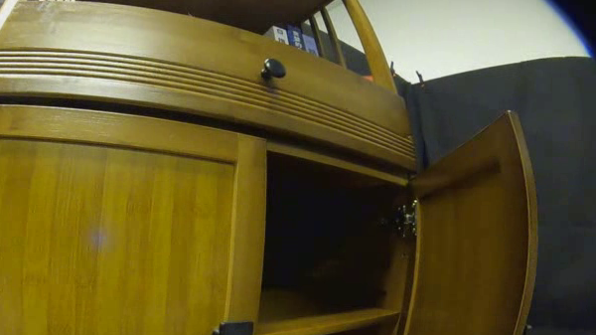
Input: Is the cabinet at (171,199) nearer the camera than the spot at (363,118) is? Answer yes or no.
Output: Yes.
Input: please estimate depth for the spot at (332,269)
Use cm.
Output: It's 57.0 cm away.
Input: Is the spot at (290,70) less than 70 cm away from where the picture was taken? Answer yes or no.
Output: Yes.
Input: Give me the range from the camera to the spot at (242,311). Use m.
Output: Roughly 0.249 m.
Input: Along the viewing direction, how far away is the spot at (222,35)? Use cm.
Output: Maybe 32.9 cm.
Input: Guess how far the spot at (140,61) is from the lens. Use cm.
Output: 25.6 cm.
